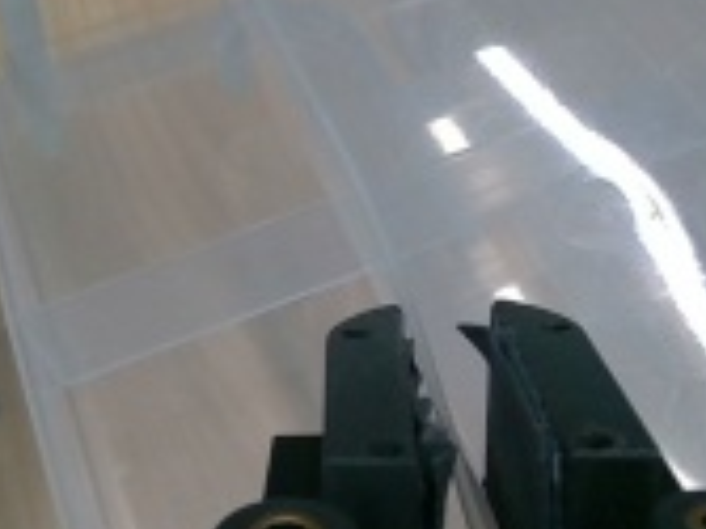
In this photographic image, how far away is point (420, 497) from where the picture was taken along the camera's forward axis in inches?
3.05

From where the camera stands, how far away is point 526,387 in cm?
8.6

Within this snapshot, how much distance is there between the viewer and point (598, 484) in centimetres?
7.4

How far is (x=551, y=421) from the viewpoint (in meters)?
0.079

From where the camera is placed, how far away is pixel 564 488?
74 mm

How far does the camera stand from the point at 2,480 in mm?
308

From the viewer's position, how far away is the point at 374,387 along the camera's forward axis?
0.291ft
